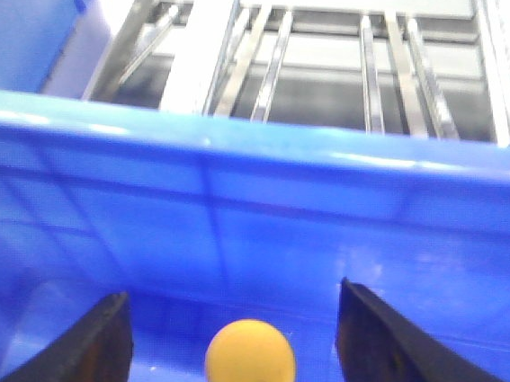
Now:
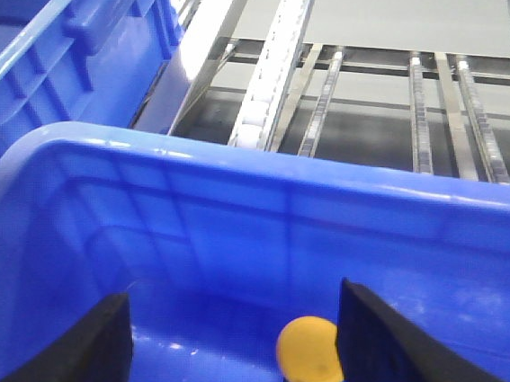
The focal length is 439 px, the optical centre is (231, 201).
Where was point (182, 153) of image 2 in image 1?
[53, 119]
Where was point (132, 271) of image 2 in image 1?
[39, 272]
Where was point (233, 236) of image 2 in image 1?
[147, 226]
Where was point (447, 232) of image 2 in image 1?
[409, 209]
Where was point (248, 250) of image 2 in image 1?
[169, 241]
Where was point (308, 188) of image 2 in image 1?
[228, 160]
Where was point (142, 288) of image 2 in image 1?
[54, 290]
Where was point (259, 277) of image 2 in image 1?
[189, 271]
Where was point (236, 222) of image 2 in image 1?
[146, 209]
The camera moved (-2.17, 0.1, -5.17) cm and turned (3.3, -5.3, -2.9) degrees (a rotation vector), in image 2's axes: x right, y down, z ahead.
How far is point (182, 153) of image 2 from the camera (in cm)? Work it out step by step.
Same point in image 1: (53, 119)
Lens distortion: small
Without the rotation = (53, 119) rotated by (-3.3, 5.3, 2.9) degrees = (104, 140)
Shift in x = 104 - 182 = -78 px
Pixels from centre = 104 - 231 = -127 px
Depth = (focal length · move right - pixels from centre · move ahead) / shift = (439 · (-2.17) - (-127) · (-5.17)) / (-78) = (-952.63 - 656.59) / (-78) = -1609.22 / (-78) = 20.6 cm
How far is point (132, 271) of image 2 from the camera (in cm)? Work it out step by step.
Same point in image 1: (39, 272)
Lens distortion: small
Without the rotation = (39, 272) rotated by (-3.3, 5.3, 2.9) degrees = (80, 287)
Shift in x = 80 - 132 = -52 px
Pixels from centre = 80 - 231 = -151 px
Depth = (focal length · move right - pixels from centre · move ahead) / shift = (439 · (-2.17) - (-151) · (-5.17)) / (-52) = (-952.63 - 780.67) / (-52) = -1733.3 / (-52) = 33.3 cm
